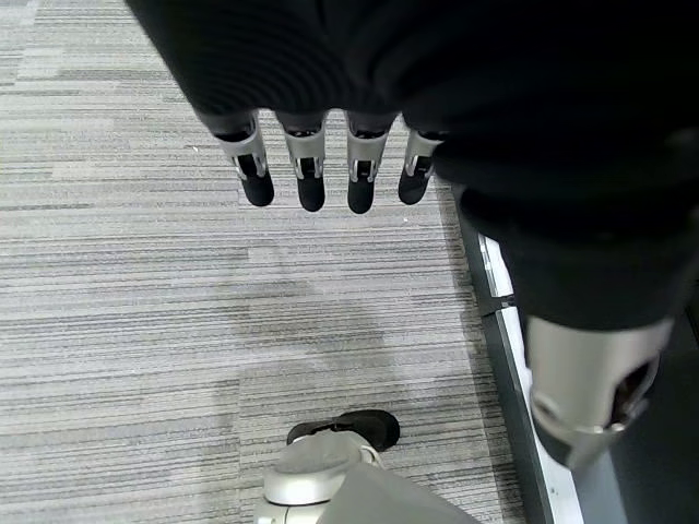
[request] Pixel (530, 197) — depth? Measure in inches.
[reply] That's 2.4 in.
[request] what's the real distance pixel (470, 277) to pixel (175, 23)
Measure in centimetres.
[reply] roughly 64.3 cm
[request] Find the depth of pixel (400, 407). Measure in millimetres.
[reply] Estimated at 570 mm.
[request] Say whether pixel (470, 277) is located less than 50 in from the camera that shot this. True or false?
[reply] true
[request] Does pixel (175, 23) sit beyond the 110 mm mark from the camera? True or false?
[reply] false
